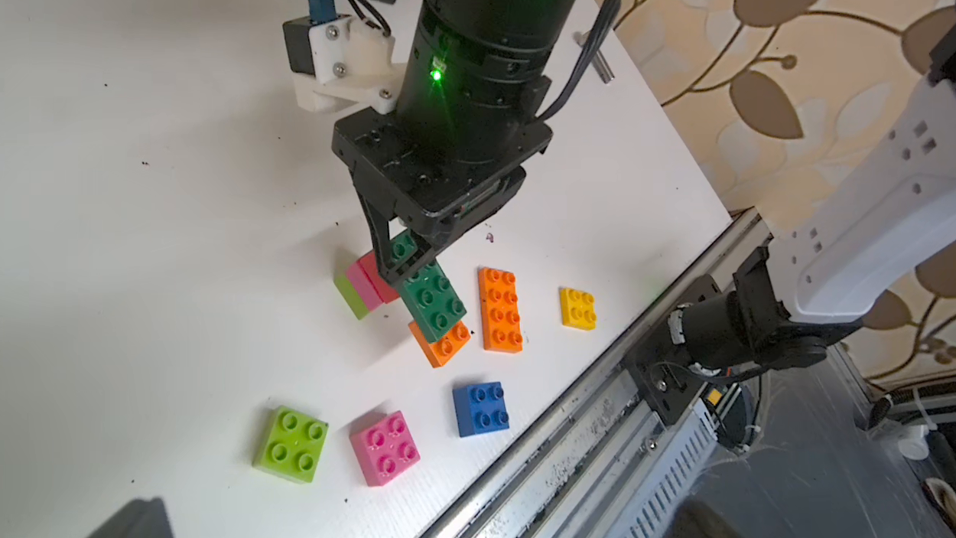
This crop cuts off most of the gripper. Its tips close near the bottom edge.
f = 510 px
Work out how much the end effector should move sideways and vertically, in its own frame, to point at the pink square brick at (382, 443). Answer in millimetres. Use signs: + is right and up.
[-20, -160]
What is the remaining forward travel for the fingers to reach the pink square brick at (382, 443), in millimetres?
164
